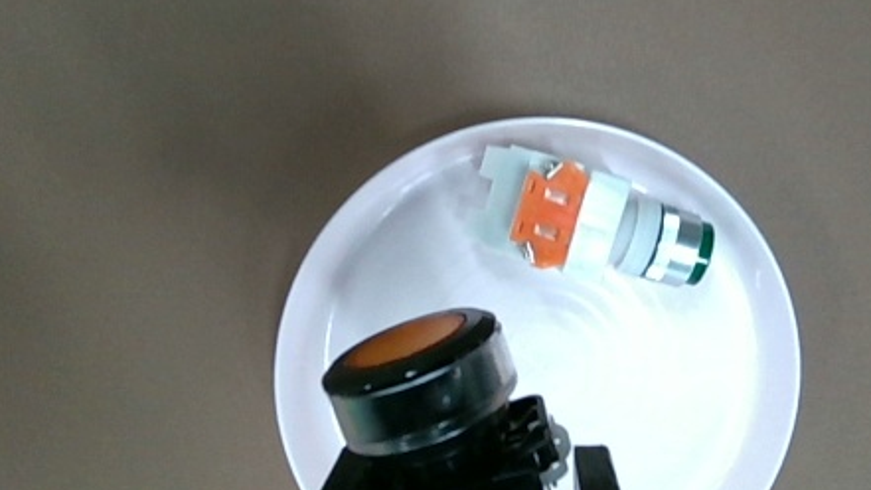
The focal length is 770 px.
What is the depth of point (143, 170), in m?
0.267
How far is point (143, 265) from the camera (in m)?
0.270
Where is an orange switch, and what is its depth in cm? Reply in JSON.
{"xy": [423, 390], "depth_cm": 12.9}
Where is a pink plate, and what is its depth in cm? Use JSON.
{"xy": [729, 380], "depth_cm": 28.1}
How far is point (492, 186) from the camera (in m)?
0.259
